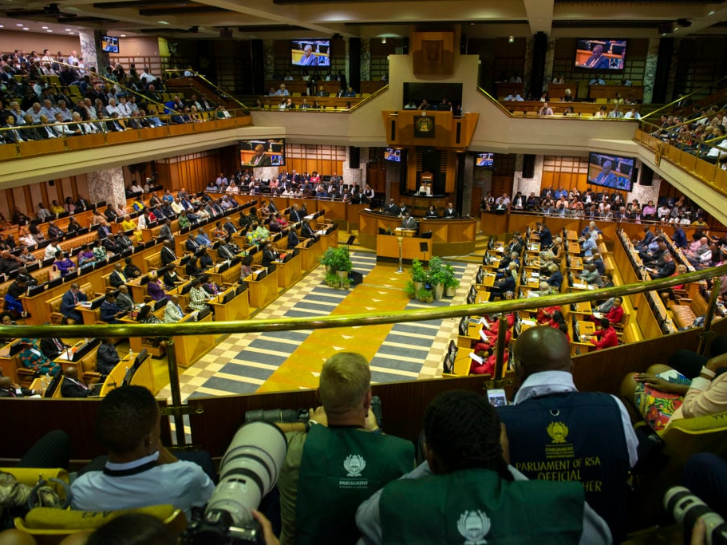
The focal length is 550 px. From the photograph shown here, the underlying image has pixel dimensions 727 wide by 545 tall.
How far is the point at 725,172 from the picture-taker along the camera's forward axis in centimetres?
862

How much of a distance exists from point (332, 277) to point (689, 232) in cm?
1008

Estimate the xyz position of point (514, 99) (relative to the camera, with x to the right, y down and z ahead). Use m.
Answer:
(5.65, -6.48, 20.53)

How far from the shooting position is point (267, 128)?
68.8 ft

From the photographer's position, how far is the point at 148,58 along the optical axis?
83.9ft

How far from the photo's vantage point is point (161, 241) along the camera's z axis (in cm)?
1403

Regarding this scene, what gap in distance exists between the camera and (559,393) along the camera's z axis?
6.11 ft

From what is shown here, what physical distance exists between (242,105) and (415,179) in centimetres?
773

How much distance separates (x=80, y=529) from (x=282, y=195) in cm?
1872

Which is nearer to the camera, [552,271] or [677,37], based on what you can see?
[552,271]

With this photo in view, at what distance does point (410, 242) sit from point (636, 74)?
44.1 feet

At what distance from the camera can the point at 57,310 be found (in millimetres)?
10536

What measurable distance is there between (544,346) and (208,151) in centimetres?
2474

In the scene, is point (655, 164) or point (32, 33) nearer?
point (655, 164)

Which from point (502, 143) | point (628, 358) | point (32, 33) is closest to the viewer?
point (628, 358)

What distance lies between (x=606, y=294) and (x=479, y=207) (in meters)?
19.8

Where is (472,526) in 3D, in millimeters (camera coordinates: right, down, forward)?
(261, 605, 1310)

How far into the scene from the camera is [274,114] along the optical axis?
69.6 feet

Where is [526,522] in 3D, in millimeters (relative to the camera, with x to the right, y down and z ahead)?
(390, 599, 1315)

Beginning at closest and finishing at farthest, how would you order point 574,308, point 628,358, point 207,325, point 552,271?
point 207,325 → point 628,358 → point 574,308 → point 552,271

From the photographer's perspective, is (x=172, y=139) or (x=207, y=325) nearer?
(x=207, y=325)

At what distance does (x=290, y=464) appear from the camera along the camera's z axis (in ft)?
5.70

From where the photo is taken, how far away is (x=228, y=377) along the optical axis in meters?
9.08
